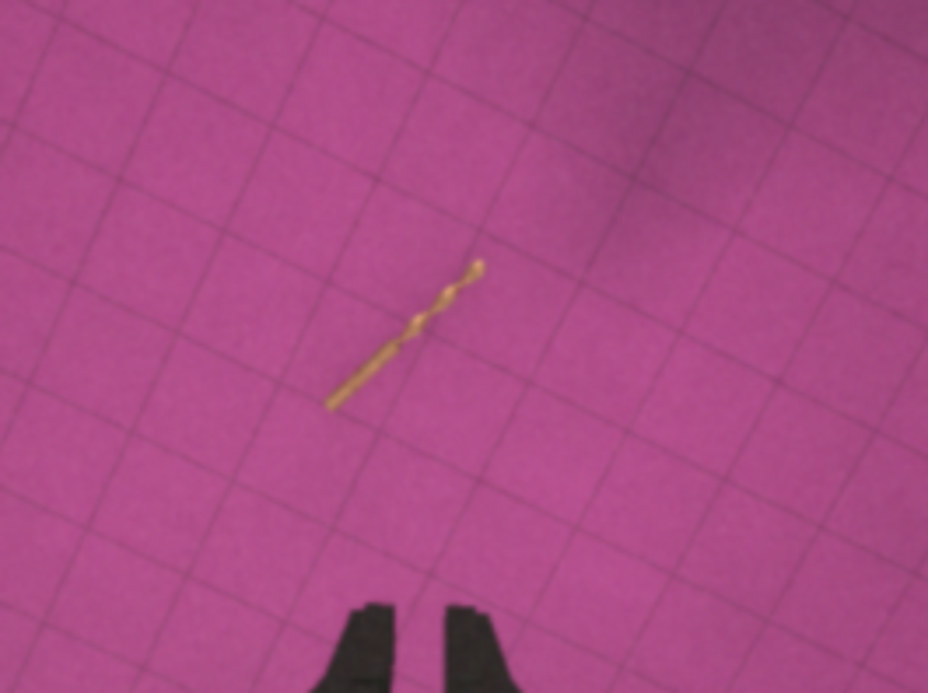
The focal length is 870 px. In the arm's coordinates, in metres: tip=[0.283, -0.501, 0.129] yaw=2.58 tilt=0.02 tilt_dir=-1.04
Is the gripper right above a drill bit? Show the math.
Drill bit: pixel (397, 344)
Where the gripper would land: (428, 501)
Error right in the picture: about -0.010 m
Error up in the picture: about 0.047 m
Picture right, in the arm's axes = (cos(yaw), sin(yaw)) = (cos(2.58), sin(2.58)) = (-0.846, 0.533)
Picture up, in the arm's axes = (-sin(yaw), cos(yaw)) = (-0.533, -0.846)
Move = error right * picture right + error up * picture up = -0.010 * (-0.846, 0.533) + 0.047 * (-0.533, -0.846) = (-0.017, -0.045) m
Goal = tip + move = (0.283, -0.501) + (-0.017, -0.045) = (0.266, -0.546) m
Length of the move = sqrt((-0.017)^2 + (-0.045)^2) = 0.048 m
Lined up (within 0.02 m)? 0.048 >= 0.02, so no
